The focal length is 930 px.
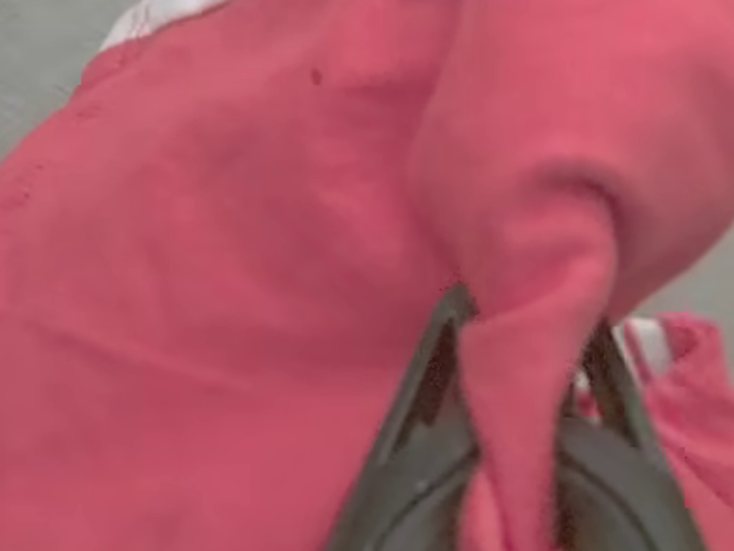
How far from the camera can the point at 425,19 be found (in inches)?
4.33

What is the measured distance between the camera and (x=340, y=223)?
4.44 inches

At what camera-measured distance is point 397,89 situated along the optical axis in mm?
110

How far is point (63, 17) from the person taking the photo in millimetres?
262

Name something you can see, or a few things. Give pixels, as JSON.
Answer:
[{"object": "cloth", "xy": [202, 295]}]

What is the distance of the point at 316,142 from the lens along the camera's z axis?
0.378ft

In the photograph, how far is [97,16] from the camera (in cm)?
26.7

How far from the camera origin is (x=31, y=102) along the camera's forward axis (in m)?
0.239

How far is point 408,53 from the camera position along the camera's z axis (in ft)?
0.361
